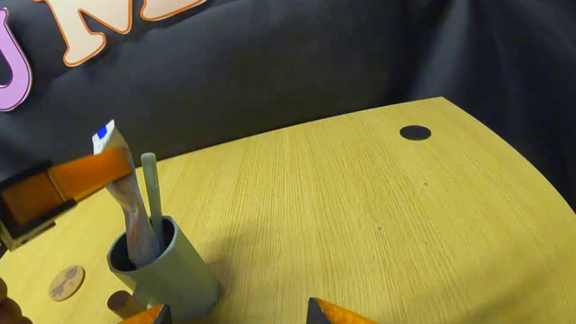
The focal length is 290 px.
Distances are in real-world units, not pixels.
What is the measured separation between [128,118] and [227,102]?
0.23 m

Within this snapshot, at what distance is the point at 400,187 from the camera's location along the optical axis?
33.9 cm

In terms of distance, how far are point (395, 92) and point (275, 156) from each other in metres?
0.33

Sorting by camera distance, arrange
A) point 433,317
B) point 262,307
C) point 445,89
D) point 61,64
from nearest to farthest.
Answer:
point 433,317 < point 262,307 < point 61,64 < point 445,89

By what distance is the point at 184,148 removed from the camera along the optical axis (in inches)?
24.17

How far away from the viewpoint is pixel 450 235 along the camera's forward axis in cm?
24.8

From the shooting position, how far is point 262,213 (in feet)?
1.19

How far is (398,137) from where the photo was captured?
0.45 meters

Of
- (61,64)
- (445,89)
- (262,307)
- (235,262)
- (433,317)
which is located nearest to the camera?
(433,317)

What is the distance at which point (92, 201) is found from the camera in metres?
0.53

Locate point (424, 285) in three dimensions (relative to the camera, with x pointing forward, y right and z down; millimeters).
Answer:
(208, 131, 119)

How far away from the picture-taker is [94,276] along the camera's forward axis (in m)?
0.30

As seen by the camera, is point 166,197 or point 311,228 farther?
point 166,197

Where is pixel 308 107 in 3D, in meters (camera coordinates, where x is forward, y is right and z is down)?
(0.590, 0.048, -0.134)

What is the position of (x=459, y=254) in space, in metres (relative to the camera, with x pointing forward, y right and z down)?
(0.224, 0.176, 0.095)

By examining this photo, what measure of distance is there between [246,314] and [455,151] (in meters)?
0.38

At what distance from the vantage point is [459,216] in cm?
26.6

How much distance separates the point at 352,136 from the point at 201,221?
307 mm

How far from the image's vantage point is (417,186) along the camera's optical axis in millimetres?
331

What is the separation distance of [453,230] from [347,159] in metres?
0.21

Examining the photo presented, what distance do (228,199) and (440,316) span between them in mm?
339

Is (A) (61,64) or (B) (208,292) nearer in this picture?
(B) (208,292)
